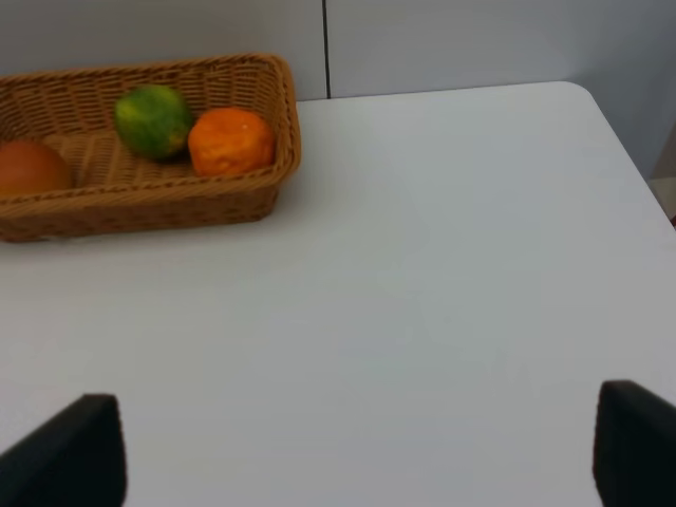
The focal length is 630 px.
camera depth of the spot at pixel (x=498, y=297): 19 inches
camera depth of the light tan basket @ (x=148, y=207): 20 inches
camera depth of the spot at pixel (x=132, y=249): 21 inches
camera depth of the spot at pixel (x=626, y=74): 26 inches
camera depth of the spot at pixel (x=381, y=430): 16 inches
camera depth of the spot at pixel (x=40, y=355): 18 inches
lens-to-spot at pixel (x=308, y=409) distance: 17 inches
